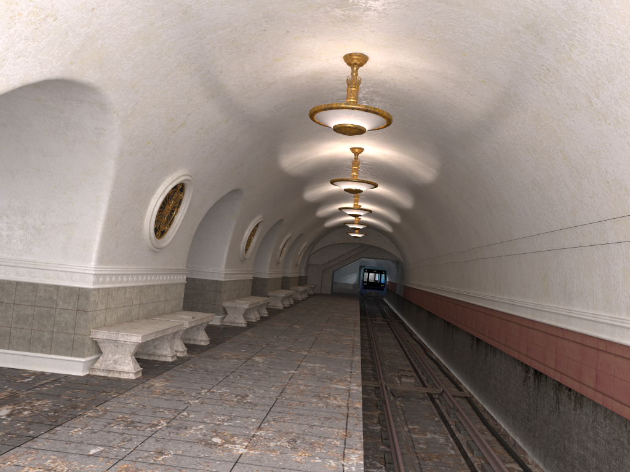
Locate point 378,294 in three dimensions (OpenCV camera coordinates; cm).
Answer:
(558, 514, 4825)

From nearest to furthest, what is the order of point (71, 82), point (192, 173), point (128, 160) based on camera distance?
1. point (71, 82)
2. point (128, 160)
3. point (192, 173)

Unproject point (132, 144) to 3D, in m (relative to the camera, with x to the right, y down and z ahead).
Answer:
(-2.01, -1.01, 6.03)

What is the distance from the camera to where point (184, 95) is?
6148 millimetres

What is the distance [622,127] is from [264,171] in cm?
740

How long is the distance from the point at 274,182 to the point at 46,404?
8089mm

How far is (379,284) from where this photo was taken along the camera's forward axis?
151 feet

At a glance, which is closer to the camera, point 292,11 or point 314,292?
point 292,11

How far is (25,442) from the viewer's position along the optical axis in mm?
3891

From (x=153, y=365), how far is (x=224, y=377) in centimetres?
103

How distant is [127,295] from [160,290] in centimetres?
119

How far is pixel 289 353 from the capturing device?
8956 millimetres

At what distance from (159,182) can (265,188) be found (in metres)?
5.14

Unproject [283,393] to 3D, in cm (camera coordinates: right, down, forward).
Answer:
(-35, 177, 611)

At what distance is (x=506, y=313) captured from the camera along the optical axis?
31.2 ft

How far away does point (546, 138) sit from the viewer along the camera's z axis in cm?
593

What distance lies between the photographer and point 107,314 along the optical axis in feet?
21.7

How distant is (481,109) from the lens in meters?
6.71

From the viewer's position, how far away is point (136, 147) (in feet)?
20.2

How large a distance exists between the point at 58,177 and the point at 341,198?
1348cm

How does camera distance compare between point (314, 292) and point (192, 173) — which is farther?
point (314, 292)

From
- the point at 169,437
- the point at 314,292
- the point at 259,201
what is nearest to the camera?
the point at 169,437
